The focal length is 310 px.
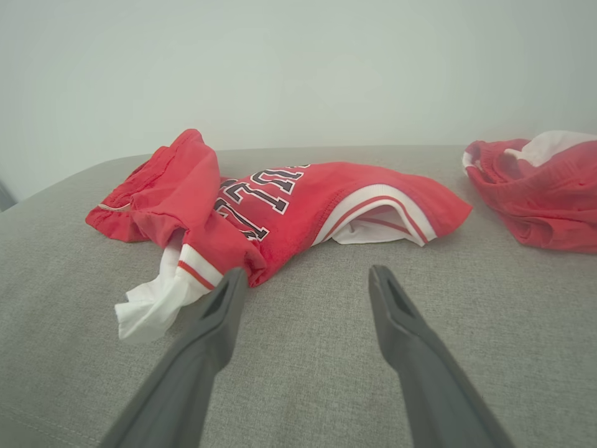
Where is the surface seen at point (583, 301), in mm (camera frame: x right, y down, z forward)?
(191, 51, 194)

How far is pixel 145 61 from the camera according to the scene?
76.8 centimetres

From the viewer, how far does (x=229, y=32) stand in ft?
2.22

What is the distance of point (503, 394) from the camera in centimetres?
16.1

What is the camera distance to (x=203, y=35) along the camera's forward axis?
0.70 metres

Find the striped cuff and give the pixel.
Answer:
[377,211]

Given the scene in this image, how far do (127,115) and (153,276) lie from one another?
0.76 meters

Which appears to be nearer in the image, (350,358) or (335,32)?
(350,358)

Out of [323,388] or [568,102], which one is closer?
[323,388]

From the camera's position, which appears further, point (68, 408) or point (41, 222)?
point (41, 222)

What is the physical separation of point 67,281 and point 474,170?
40.8cm

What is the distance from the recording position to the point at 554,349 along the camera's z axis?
173 mm

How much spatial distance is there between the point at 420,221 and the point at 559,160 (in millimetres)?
145

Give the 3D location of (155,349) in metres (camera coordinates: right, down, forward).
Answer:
(-0.107, 0.093, 0.223)

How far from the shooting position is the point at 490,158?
29.4 centimetres

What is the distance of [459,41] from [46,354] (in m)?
0.73

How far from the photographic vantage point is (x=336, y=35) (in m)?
0.62

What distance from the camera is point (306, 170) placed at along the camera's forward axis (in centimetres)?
29.0
